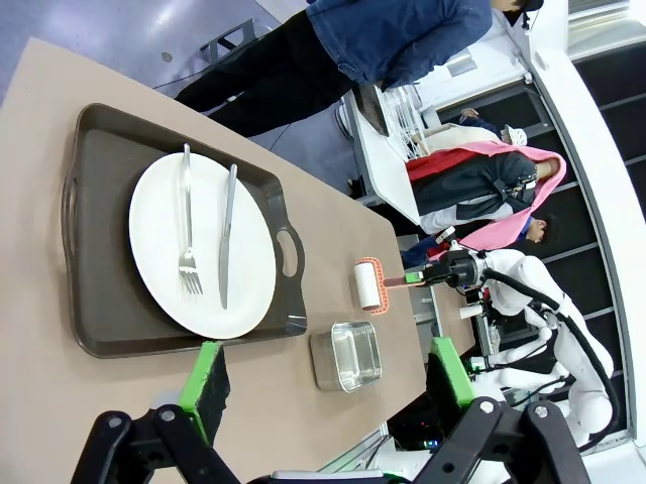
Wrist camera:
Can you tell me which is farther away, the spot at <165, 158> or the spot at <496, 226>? The spot at <496, 226>, it's more distant.
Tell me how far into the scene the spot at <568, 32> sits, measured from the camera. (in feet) Somewhere near 10.3 feet.
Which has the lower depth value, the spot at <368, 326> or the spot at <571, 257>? Should be the spot at <368, 326>.
